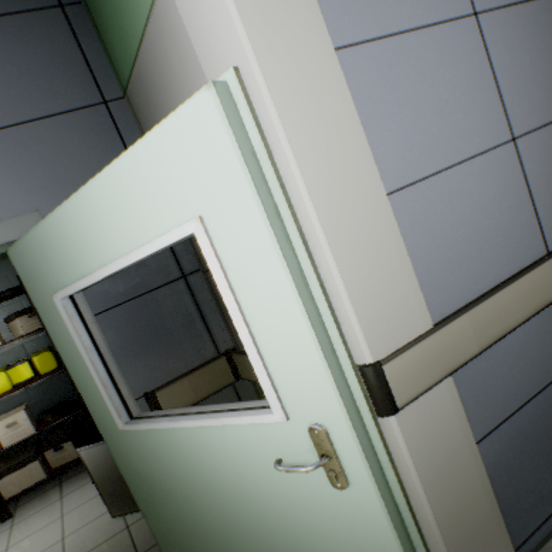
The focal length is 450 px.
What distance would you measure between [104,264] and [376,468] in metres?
1.17

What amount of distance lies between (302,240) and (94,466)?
2.97 metres

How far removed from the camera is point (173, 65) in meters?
1.85

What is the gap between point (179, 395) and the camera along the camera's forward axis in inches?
93.2

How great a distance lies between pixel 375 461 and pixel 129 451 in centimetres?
126

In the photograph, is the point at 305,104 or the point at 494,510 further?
the point at 494,510

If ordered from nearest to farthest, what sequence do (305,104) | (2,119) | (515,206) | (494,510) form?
1. (305,104)
2. (494,510)
3. (515,206)
4. (2,119)

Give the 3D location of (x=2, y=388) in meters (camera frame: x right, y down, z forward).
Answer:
(-2.97, 1.22, 4.73)

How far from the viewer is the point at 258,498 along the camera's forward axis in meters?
1.60

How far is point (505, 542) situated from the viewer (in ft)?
5.38

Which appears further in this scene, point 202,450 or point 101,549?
point 101,549

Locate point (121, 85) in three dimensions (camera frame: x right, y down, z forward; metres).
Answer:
(-0.80, -0.97, 2.44)

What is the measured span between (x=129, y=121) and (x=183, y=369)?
1.35m

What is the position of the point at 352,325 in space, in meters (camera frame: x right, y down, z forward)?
(0.24, 0.16, 1.44)

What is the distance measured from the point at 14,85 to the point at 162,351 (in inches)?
57.9

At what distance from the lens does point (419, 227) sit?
5.35 feet

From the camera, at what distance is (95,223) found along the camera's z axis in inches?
63.7

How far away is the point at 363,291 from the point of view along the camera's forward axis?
1457mm

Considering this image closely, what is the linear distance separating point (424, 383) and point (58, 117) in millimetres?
2111

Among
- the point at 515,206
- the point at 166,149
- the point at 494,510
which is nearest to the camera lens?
the point at 166,149

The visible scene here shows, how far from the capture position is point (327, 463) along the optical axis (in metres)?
1.33

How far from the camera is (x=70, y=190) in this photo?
2300mm
